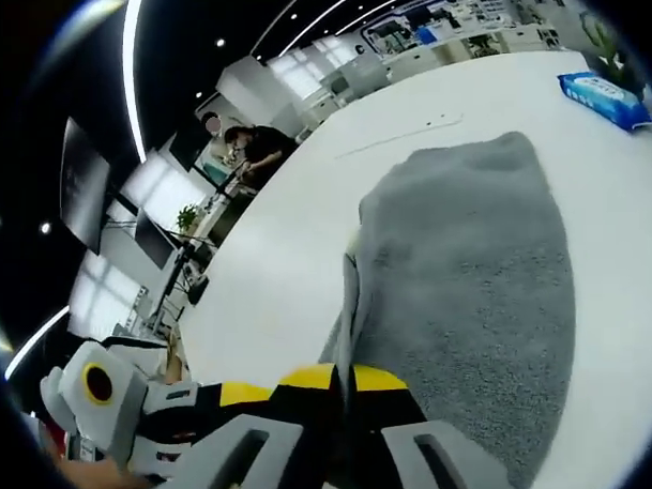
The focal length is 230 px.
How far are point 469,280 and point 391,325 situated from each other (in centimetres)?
6.0

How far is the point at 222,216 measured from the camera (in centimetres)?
204.5

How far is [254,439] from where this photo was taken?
0.149 feet

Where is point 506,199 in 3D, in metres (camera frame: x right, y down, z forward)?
(0.141, -0.039, 0.133)

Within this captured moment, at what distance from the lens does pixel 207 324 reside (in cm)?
41.9

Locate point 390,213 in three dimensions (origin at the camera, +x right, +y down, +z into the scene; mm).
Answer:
(59, -29, 203)

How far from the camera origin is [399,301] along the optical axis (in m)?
0.14

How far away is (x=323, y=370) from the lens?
9.4cm

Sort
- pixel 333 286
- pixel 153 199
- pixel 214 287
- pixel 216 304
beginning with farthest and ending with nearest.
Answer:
pixel 153 199 → pixel 214 287 → pixel 216 304 → pixel 333 286

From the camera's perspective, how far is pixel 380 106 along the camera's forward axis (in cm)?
61.4

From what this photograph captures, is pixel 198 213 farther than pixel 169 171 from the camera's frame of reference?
No

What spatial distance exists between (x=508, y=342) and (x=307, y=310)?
194mm

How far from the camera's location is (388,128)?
433mm

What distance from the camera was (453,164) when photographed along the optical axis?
0.645 ft

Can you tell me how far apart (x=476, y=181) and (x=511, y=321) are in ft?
0.41

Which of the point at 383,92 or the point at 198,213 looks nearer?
the point at 383,92

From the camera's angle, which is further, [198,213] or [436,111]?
[198,213]

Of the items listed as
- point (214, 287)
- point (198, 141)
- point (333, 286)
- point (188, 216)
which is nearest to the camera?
point (333, 286)

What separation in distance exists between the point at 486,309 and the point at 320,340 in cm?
14.7

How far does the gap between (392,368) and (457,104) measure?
455 mm

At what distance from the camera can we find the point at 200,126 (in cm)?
145.4

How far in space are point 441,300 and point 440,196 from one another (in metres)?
0.10

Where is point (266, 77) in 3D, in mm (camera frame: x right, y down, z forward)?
(-1208, -3259, 3400)
